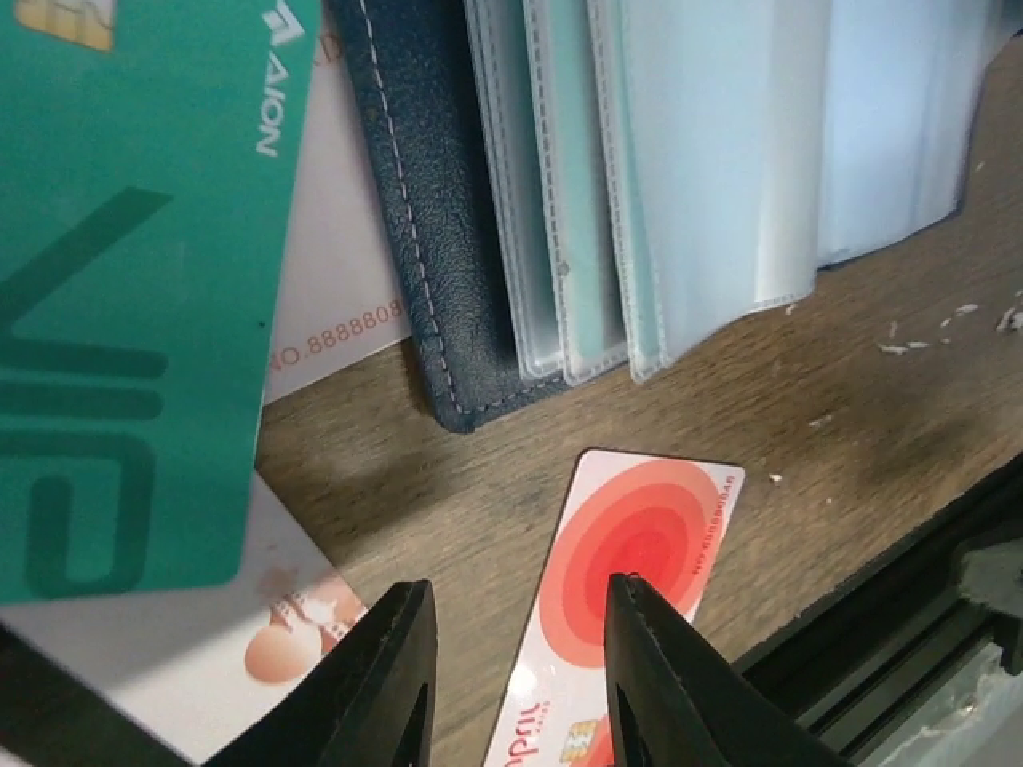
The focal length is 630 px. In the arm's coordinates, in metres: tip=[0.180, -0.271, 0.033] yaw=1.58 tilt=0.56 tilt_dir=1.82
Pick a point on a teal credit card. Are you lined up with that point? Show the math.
Teal credit card: pixel (151, 127)
Going straight down, the gripper lands at: (448, 539)
Gap right in the picture ≈ -0.037 m
Gap up in the picture ≈ 0.069 m
Picture right, in the arm's axes = (cos(yaw), sin(yaw)) = (cos(1.58), sin(1.58)) = (-0.009, 1.000)
Picture up, in the arm's axes = (-sin(yaw), cos(yaw)) = (-1.000, -0.009)
Move = gap right × picture right + gap up × picture up = -0.037 × (-0.009, 1.000) + 0.069 × (-1.000, -0.009) = (-0.069, -0.038) m
New position = tip + move = (0.180, -0.271) + (-0.069, -0.038) = (0.111, -0.309) m
Length of the move = √((-0.069)² + (-0.038)²) = 0.079 m
Lined up (within 0.02 m)? 0.079 ≥ 0.02, so no
